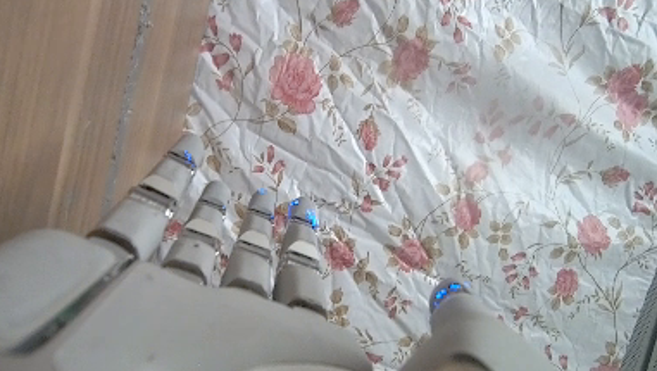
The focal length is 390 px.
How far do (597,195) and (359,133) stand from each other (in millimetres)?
415

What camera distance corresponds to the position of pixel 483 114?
0.625 m

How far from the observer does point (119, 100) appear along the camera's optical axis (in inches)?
10.35

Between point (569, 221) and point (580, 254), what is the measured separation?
0.183ft

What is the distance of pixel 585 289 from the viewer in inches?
27.21

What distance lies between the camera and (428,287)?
25.00 inches

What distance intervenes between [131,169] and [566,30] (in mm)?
643

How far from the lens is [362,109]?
1.921ft

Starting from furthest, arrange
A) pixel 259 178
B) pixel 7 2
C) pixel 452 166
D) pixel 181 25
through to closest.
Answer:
pixel 452 166
pixel 259 178
pixel 181 25
pixel 7 2

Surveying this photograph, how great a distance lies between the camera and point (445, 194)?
619 mm

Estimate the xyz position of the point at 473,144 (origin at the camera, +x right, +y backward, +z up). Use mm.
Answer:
(221, -629, 58)

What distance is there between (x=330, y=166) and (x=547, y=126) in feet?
1.148

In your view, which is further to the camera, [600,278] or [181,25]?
[600,278]

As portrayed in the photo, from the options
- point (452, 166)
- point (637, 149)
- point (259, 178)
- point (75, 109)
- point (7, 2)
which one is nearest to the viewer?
point (7, 2)

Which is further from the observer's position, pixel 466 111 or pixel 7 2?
pixel 466 111

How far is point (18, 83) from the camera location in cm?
14.6

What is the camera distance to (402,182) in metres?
0.603

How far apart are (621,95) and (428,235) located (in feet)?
1.214

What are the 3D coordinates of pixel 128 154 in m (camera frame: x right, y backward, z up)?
(-0.167, -0.306, 0.024)

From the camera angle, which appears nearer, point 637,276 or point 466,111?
point 466,111

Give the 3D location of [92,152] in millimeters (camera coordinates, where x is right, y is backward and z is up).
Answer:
(-152, -233, 19)

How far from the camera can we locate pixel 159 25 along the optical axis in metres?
0.316

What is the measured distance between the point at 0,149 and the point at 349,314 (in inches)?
21.21
